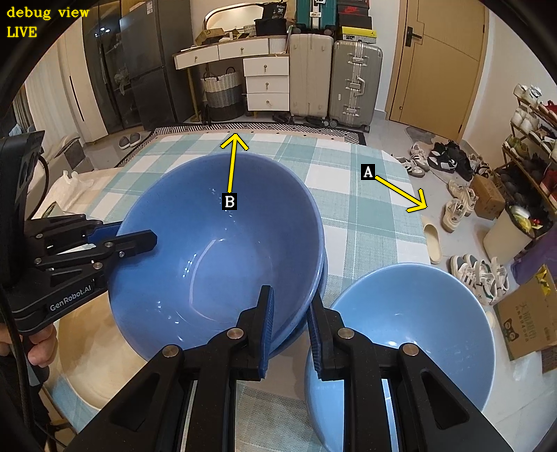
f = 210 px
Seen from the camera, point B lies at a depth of twenty inches.
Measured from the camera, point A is forty-two inches away.
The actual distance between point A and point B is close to forty-three inches.
